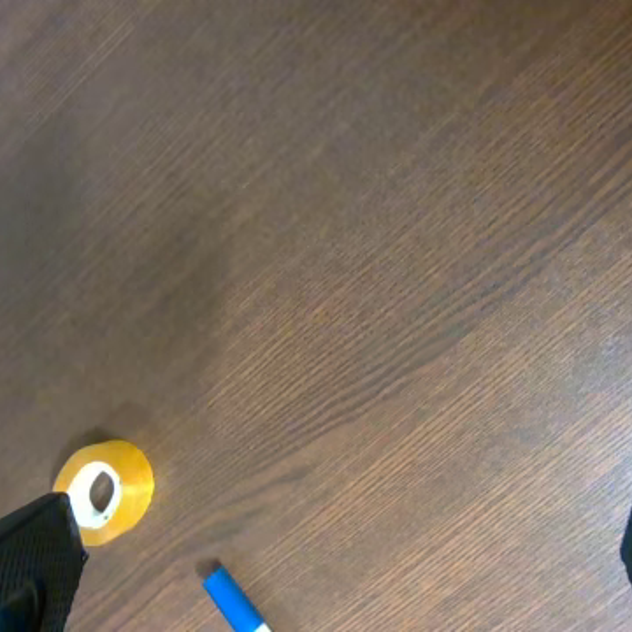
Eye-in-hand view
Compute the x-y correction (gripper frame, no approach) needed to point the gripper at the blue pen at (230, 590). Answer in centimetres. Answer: left 7.0 cm, then down 19.7 cm
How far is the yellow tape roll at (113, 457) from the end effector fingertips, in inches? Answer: ~10.6 in
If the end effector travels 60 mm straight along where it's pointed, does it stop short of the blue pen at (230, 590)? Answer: yes
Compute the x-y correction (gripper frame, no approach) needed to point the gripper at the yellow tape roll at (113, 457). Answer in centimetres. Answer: left 13.9 cm, then down 13.6 cm
